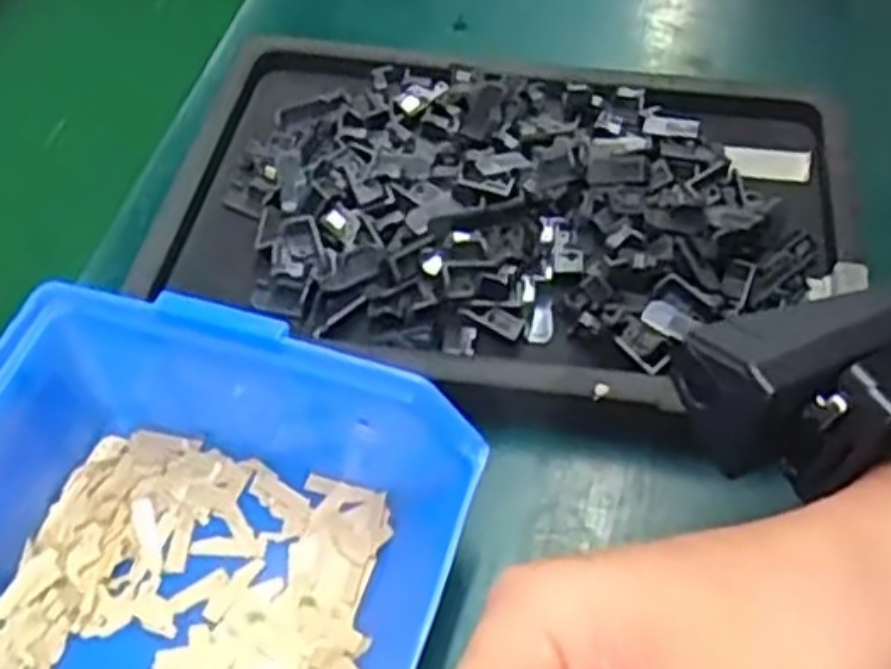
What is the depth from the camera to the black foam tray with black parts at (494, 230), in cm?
37.2
